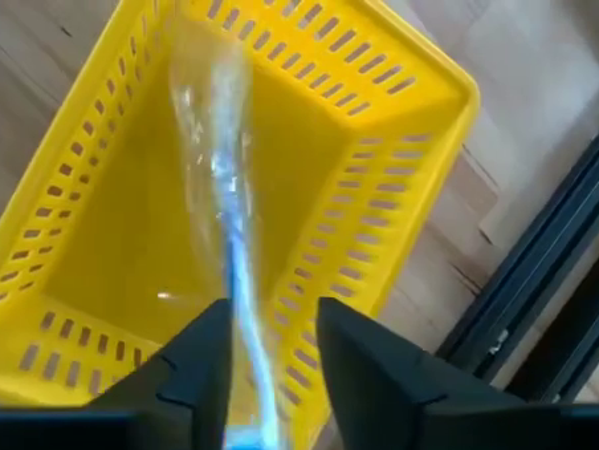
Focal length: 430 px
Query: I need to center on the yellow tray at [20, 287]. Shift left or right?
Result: left
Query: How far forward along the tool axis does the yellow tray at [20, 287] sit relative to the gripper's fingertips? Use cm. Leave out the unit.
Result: 2.4
